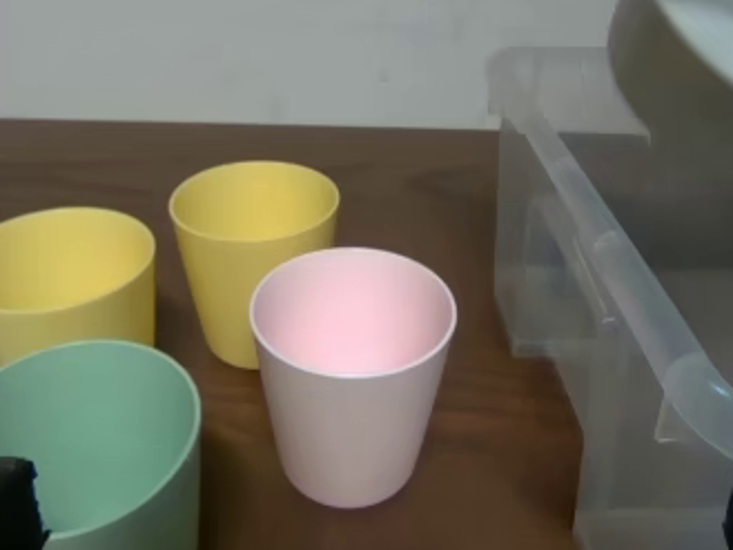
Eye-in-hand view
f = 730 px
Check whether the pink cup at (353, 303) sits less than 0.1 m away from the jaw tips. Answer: No.
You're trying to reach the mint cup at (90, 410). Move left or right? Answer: To reach the mint cup at (90, 410), the hand has to go left.
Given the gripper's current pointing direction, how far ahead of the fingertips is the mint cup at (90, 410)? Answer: Depth-wise, along the approach, the mint cup at (90, 410) lies in front of the fingers by 12.9 cm.
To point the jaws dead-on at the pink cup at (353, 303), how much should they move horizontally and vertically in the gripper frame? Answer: In the tool frame, pointing the fingers straight at the pink cup at (353, 303) calls for a shift of 0.7 cm left and 8.7 cm down.
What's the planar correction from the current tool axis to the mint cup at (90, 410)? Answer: To line the gripper up with the mint cup at (90, 410) in its own frame, it should move 9.7 cm left and 9.4 cm down.
